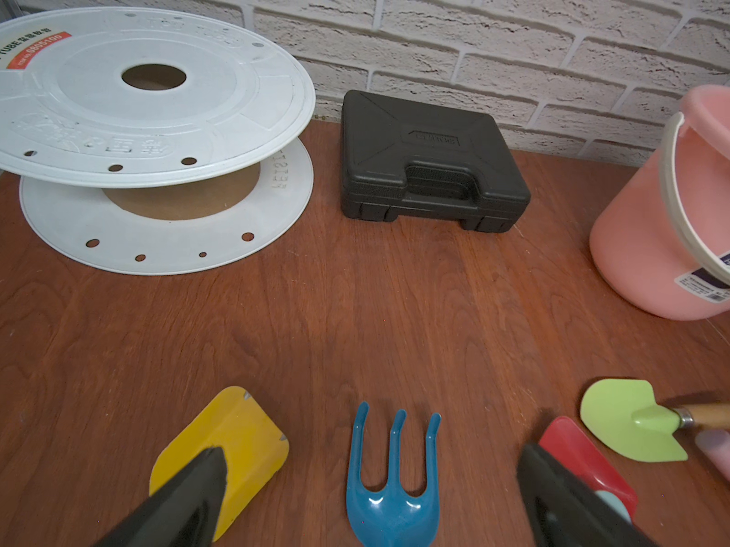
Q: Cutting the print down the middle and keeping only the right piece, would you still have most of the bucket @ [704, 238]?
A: yes
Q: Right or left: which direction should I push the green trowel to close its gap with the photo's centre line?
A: left
